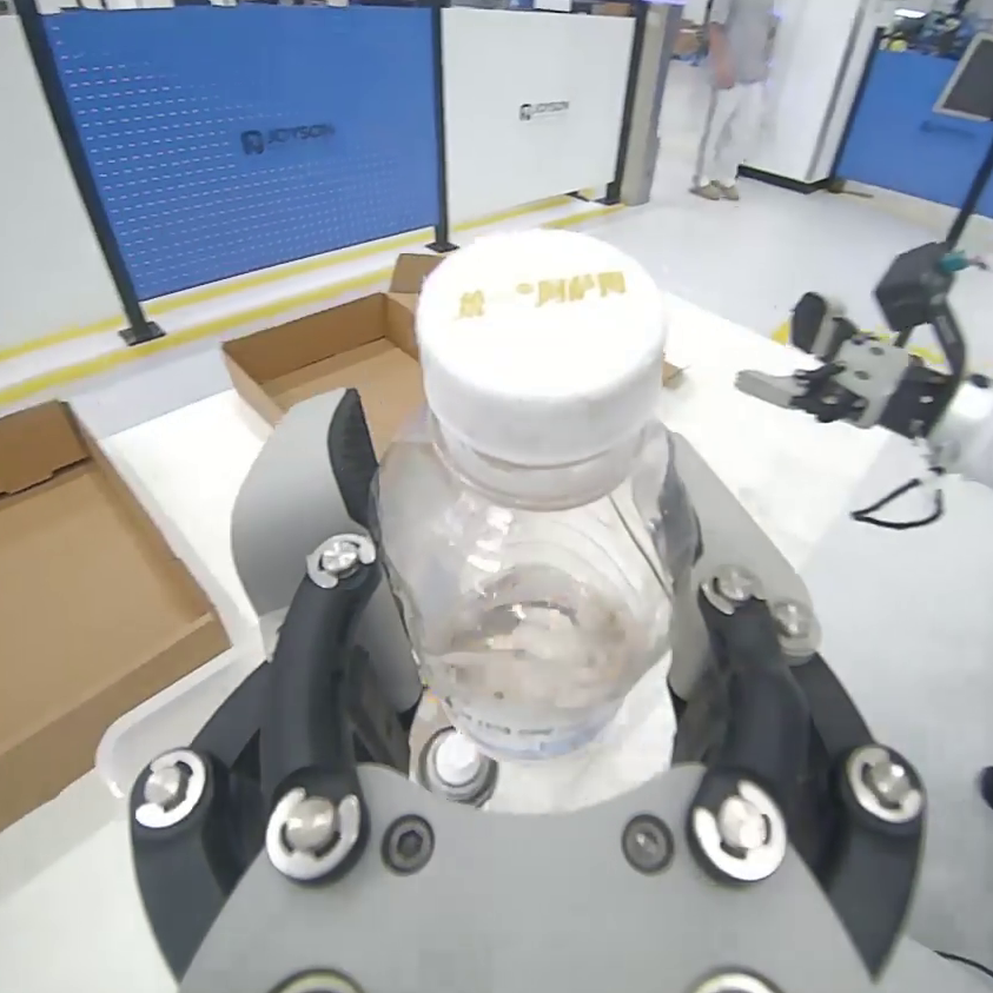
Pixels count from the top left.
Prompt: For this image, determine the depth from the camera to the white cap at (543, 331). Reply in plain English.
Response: The white cap at (543, 331) sits about 8.1 cm away.

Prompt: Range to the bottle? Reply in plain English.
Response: It's about 9.5 cm away.

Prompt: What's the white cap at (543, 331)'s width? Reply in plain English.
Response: About 3.5 cm across.

